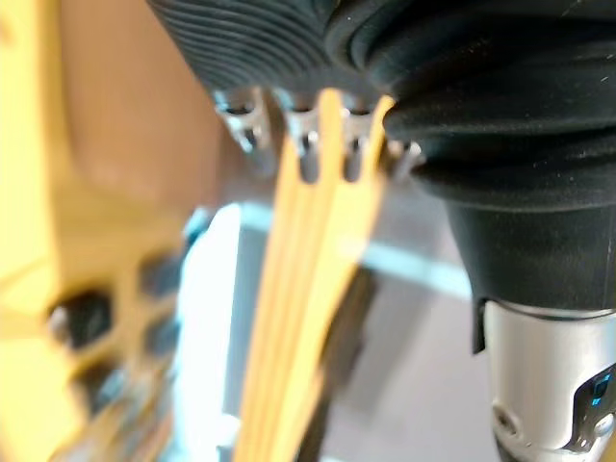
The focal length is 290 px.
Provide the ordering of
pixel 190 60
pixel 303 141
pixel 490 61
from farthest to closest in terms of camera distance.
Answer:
1. pixel 303 141
2. pixel 190 60
3. pixel 490 61

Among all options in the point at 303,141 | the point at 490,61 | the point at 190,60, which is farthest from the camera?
the point at 303,141

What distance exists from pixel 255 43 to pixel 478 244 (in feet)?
0.262

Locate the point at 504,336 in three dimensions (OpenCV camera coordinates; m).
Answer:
(0.050, 0.026, 0.077)

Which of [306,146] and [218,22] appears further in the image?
[306,146]

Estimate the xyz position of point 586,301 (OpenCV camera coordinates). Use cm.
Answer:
(5.6, 1.3, 6.1)

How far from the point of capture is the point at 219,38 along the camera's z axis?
0.084 m

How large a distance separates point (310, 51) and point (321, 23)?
0.012 metres

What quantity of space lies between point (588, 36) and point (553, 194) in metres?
0.024

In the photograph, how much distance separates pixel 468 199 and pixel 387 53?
36 mm

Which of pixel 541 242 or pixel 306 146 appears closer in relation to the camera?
pixel 541 242

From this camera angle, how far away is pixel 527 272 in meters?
0.064

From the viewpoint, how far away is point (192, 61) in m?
0.106

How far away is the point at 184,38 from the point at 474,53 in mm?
83

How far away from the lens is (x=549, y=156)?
0.168ft

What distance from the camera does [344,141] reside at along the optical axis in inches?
6.26

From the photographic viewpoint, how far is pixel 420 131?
6.5cm

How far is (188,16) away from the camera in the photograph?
0.262 ft

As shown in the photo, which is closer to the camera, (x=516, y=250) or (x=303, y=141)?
(x=516, y=250)

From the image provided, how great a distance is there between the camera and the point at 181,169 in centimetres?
42.2

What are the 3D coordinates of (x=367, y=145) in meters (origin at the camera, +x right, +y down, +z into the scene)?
(0.028, -0.052, 0.161)

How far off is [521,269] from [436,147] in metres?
0.033

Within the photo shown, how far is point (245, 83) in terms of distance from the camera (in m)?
0.111
